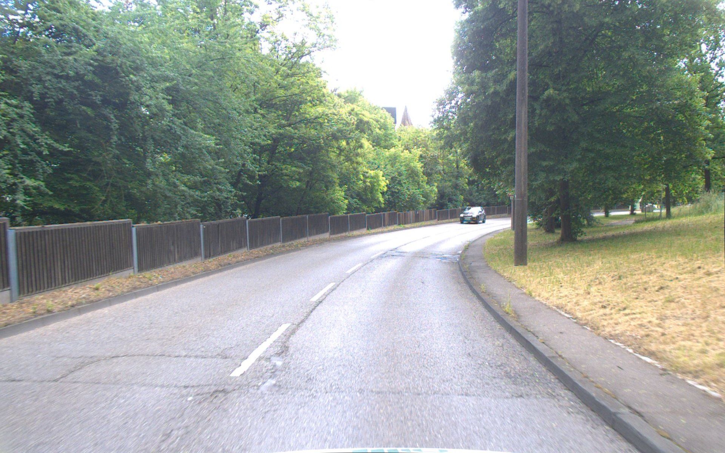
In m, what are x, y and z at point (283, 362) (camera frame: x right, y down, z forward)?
(-0.93, 1.46, 6.66)

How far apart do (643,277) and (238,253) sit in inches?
486

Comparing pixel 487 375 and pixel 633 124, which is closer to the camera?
pixel 487 375

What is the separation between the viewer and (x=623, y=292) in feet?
35.0

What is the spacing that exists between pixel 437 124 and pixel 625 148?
6.79 m

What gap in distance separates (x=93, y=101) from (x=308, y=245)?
1066 cm

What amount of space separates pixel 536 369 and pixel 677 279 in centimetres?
516

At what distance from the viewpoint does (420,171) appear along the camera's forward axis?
56.4 m

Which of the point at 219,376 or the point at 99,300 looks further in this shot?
the point at 99,300

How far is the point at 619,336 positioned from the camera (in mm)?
7630

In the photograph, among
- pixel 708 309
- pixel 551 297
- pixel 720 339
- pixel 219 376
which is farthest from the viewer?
pixel 551 297

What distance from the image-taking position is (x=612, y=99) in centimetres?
2112

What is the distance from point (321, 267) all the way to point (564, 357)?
1278 cm

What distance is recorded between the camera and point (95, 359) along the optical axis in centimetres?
663

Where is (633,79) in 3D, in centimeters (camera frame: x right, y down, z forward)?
(974, -504, 2240)

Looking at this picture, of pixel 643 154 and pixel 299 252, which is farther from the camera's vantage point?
pixel 299 252

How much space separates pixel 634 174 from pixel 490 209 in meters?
53.7

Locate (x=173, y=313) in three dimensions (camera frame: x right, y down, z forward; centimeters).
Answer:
(-316, 140, 988)

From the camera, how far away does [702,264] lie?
11148mm

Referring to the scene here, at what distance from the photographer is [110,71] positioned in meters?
17.6

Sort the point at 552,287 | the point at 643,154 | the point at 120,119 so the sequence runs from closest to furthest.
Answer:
the point at 552,287 → the point at 120,119 → the point at 643,154

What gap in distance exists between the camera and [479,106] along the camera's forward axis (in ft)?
71.8

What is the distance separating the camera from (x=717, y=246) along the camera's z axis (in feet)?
42.6
